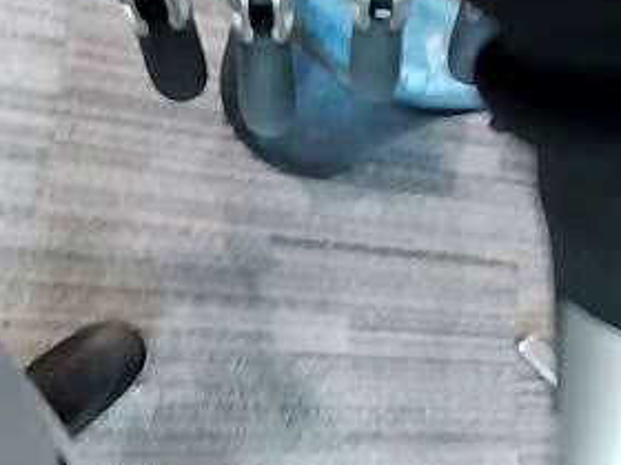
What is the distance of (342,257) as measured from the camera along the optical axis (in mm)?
647

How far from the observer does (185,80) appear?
0.174 metres

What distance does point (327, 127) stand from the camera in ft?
1.690

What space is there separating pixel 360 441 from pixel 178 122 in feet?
1.113

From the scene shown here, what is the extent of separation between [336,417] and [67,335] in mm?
246

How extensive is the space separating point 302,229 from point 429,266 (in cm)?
13.9

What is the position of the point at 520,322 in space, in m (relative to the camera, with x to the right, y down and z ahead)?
(0.223, 0.094, 0.698)

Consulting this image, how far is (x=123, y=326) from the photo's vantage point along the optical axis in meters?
0.568

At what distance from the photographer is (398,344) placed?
2.135 ft

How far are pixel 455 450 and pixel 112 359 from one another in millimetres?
344

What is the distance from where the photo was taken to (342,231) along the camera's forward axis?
0.651m

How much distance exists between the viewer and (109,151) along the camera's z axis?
1.940 feet

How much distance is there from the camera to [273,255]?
62.5 cm

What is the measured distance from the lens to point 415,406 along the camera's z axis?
646mm

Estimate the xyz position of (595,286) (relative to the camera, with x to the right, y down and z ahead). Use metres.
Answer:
(0.027, 0.005, 0.063)

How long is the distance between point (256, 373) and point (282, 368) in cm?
2.5

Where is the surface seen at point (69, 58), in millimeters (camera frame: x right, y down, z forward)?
(-208, -152, 594)
